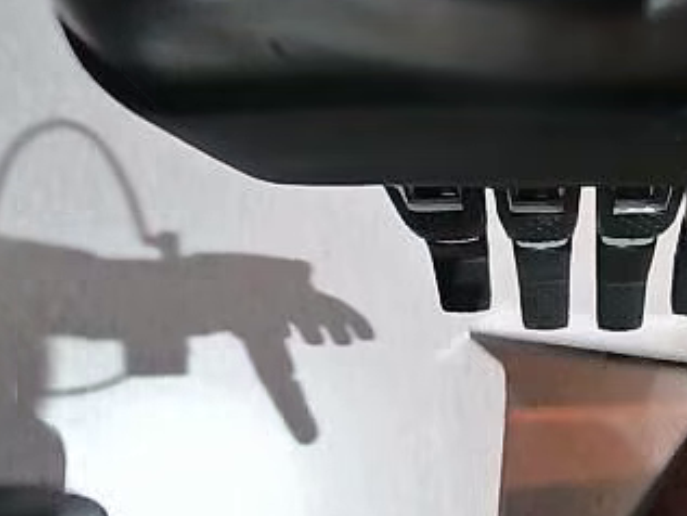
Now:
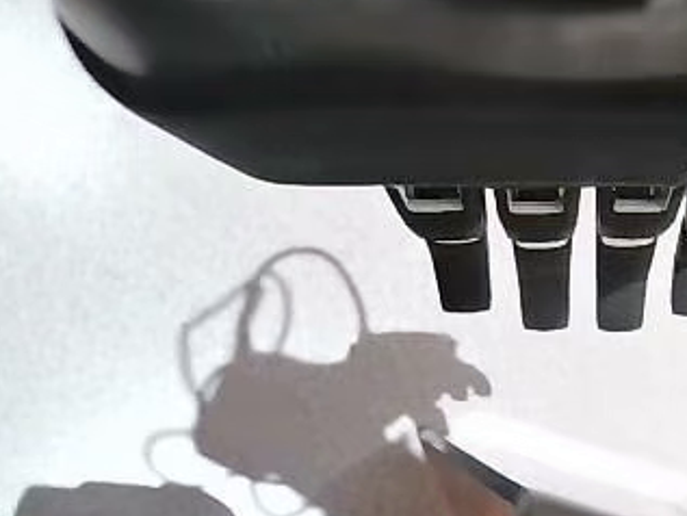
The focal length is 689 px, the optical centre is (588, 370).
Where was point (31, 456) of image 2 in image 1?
[188, 455]
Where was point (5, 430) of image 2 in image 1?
[156, 440]
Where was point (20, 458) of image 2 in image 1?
[180, 459]
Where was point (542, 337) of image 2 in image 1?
hidden
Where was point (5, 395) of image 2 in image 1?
[142, 410]
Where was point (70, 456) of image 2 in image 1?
[221, 444]
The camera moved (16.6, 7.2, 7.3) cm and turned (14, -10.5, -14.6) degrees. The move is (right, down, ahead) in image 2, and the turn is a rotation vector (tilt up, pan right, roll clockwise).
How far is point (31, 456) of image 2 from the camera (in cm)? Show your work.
Same point in image 1: (188, 455)
Lens distortion: small
With the camera's turn undone = (188, 455) rotated by (-14, 10.5, 14.6) degrees = (300, 531)
Parallax in x = 300 - 31 = 269 px
Pixels from centre = 300 - 588 = -288 px
Depth = (focal length * move right - pixels from centre * move ahead) / parallax = (689 * 16.6 - (-288) * 7.3) / 269 = (11437.4 - (-2102.4)) / 269 = 13539.8 / 269 = 50.3 cm
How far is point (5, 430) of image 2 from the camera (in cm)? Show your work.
Same point in image 1: (156, 440)
Lens distortion: small
With the camera's turn undone = (156, 440) rotated by (-14, 10.5, 14.6) degrees = (279, 509)
Parallax in x = 279 - 5 = 274 px
Pixels from centre = 279 - 588 = -309 px
Depth = (focal length * move right - pixels from centre * move ahead) / parallax = (689 * 16.6 - (-309) * 7.3) / 274 = (11437.4 - (-2255.7)) / 274 = 13693.1 / 274 = 50.0 cm
